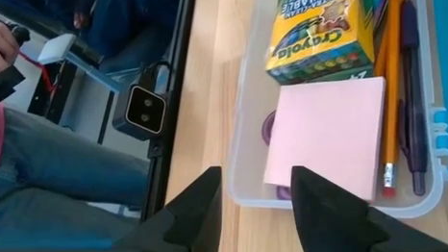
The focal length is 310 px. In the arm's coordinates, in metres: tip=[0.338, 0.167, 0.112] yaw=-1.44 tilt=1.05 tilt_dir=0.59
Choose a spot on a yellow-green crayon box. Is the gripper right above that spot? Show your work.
Yellow-green crayon box: pixel (323, 25)
Going straight down, the gripper lands at: (368, 232)
Error right in the image ≈ 0.011 m (measured parallel to the ground, though from here the point appears left of the landing spot)
Error up in the image ≈ 0.133 m
Image right, in the arm's axes = (cos(yaw), sin(yaw)) = (cos(-1.44), sin(-1.44)) = (0.130, -0.991)
Image up, in the arm's axes = (-sin(yaw), cos(yaw)) = (0.991, 0.130)
Move = error right · image right + error up · image up = 0.011 · (0.130, -0.991) + 0.133 · (0.991, 0.130) = (0.133, 0.006) m
Goal = tip + move = (0.338, 0.167) + (0.133, 0.006) = (0.471, 0.173) m
Distance to move = √(0.133² + 0.006²) = 0.133 m
Lined up (within 0.02 m)? 0.133 ≥ 0.02, so no
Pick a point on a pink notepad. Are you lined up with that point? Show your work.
Pink notepad: pixel (327, 127)
Going straight down, the gripper lands at: (368, 232)
Error right in the image ≈ -0.006 m
Error up in the image ≈ 0.065 m
Image right, in the arm's axes = (cos(yaw), sin(yaw)) = (cos(-1.44), sin(-1.44)) = (0.130, -0.991)
Image up, in the arm's axes = (-sin(yaw), cos(yaw)) = (0.991, 0.130)
Move = error right · image right + error up · image up = -0.006 · (0.130, -0.991) + 0.065 · (0.991, 0.130) = (0.064, 0.014) m
Goal = tip + move = (0.338, 0.167) + (0.064, 0.014) = (0.402, 0.181) m
Distance to move = √(0.064² + 0.014²) = 0.066 m
Lined up (within 0.02 m)? 0.066 ≥ 0.02, so no
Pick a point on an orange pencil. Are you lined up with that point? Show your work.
Orange pencil: pixel (391, 110)
Going straight down, the gripper lands at: (368, 232)
Error right in the image ≈ 0.034 m
Error up in the image ≈ 0.066 m
Image right, in the arm's axes = (cos(yaw), sin(yaw)) = (cos(-1.44), sin(-1.44)) = (0.130, -0.991)
Image up, in the arm's axes = (-sin(yaw), cos(yaw)) = (0.991, 0.130)
Move = error right · image right + error up · image up = 0.034 · (0.130, -0.991) + 0.066 · (0.991, 0.130) = (0.070, -0.025) m
Goal = tip + move = (0.338, 0.167) + (0.070, -0.025) = (0.408, 0.142) m
Distance to move = √(0.070² + (-0.025)²) = 0.074 m
Lined up (within 0.02 m)? 0.074 ≥ 0.02, so no
